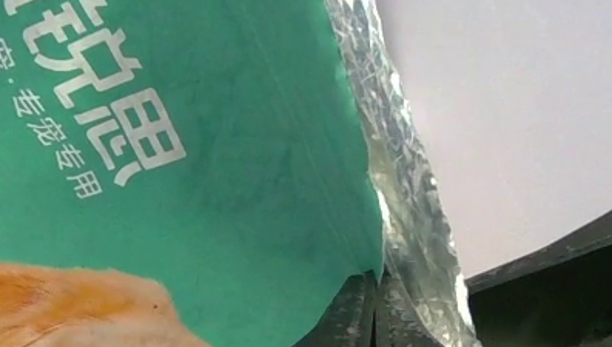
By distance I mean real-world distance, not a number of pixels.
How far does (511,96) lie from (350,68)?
0.805 m

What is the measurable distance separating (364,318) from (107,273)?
6.4cm

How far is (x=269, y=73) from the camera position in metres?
0.126

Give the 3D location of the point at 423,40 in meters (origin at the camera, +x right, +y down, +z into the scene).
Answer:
(0.169, -0.188, 0.939)

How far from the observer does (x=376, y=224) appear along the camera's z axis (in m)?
0.126

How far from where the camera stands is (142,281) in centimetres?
14.7

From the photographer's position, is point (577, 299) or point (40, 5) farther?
point (577, 299)

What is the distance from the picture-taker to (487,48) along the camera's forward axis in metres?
0.887

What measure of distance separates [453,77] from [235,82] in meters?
0.827

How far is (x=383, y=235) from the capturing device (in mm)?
127

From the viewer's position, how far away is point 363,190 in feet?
0.410

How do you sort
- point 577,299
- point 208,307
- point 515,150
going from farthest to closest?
point 515,150 > point 577,299 > point 208,307

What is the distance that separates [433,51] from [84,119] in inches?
33.08

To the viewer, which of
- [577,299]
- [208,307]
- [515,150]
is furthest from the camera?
[515,150]

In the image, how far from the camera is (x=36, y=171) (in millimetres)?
146

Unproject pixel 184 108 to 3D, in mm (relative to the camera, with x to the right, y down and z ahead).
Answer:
(-23, -13, 134)

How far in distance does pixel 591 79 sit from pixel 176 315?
79.0 centimetres

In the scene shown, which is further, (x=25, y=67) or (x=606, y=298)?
(x=606, y=298)

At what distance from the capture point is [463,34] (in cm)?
90.4

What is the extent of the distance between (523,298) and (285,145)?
0.274 ft

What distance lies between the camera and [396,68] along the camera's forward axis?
37.98 inches

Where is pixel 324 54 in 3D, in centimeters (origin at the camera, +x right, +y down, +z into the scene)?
(0.4, -2.1, 12.0)

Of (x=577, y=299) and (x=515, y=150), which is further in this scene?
(x=515, y=150)
